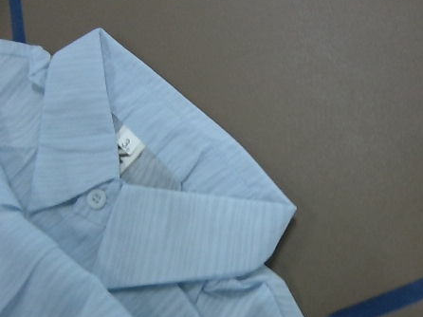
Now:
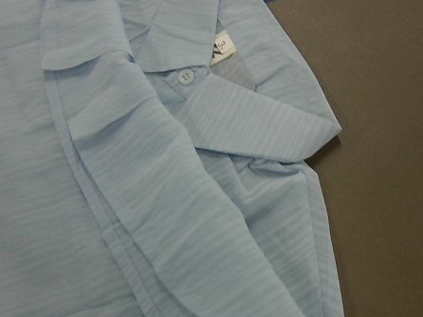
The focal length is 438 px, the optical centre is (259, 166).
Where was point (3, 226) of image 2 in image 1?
out of view
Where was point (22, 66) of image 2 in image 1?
out of view
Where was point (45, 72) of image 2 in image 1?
out of view
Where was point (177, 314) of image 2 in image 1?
out of view
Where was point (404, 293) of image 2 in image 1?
out of view
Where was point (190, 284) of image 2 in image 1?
out of view
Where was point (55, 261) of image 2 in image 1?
out of view
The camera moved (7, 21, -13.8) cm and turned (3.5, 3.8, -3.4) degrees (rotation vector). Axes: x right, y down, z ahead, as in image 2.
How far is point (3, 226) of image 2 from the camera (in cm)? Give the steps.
Same point in image 1: out of view, so can't triangulate
Depth ≈ 28.5 cm
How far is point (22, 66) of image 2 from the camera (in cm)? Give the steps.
Same point in image 1: out of view, so can't triangulate
Depth ≈ 34.4 cm
